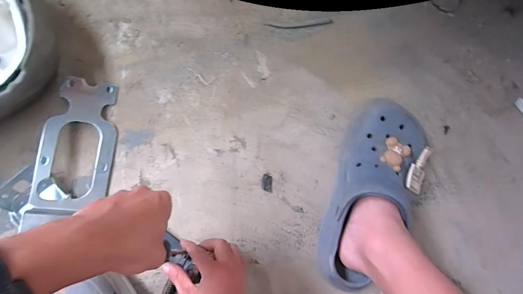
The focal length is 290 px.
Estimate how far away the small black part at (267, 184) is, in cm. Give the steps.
Edge pixels: (267, 173), (266, 191)
Actual size ≈ 2.8 cm
Apparent size = √((267 - 266)² + (191 - 173)²) = 18 px
Distance from the camera = focal length · actual size / apparent size = 290 · 2.8 / 18 = 45.1 cm
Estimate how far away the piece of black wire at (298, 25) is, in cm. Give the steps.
Edge pixels: (266, 25), (333, 22)
Actual size ≈ 11.1 cm
Apparent size = √((333 - 266)² + (25 - 22)²) = 67 px
Distance from the camera = focal length · actual size / apparent size = 290 · 11.1 / 67 = 48.0 cm
